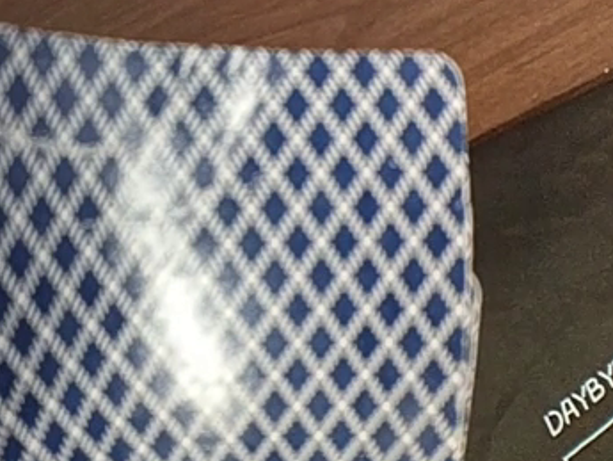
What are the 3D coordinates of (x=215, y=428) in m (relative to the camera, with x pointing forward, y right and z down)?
(0.053, -0.008, 0.018)

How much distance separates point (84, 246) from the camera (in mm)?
49

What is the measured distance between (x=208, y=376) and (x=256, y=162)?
0.064 feet

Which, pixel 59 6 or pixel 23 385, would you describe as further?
pixel 59 6

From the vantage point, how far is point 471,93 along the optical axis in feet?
0.936

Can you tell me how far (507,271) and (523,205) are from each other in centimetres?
3.2

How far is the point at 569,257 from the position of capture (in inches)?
10.38

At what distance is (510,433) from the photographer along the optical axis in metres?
0.246

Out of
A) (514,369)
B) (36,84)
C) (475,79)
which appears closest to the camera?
(36,84)

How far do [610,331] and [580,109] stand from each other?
0.110m

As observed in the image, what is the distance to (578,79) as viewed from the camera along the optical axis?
28.9 centimetres

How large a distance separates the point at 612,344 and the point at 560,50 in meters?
0.152

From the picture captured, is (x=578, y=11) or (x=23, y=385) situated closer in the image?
(x=23, y=385)

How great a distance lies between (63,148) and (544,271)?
9.96 inches

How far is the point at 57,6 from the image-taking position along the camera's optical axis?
0.291 m

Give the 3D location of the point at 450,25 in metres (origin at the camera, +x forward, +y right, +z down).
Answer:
(0.294, 0.077, -0.105)

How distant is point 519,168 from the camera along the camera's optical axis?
0.273m

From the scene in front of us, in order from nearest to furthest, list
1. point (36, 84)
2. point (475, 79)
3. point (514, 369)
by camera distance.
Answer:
point (36, 84) < point (514, 369) < point (475, 79)

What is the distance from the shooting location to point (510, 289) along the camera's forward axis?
0.853 ft

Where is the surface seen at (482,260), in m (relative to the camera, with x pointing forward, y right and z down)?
(0.262, 0.079, 0.014)

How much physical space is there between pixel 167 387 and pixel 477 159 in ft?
0.801

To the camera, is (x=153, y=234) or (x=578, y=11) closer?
(x=153, y=234)

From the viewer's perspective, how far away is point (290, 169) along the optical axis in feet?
0.169
